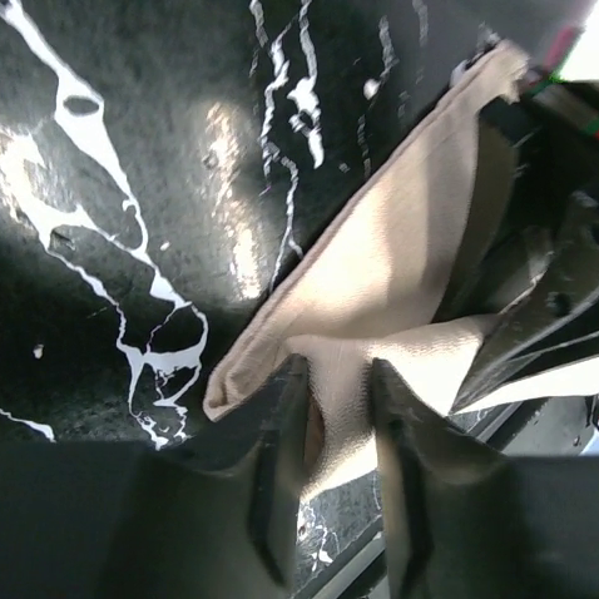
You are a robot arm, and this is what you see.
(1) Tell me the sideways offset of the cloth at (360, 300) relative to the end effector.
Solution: 6 millimetres to the right
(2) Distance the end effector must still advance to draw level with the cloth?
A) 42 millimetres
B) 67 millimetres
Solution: A) 42 millimetres
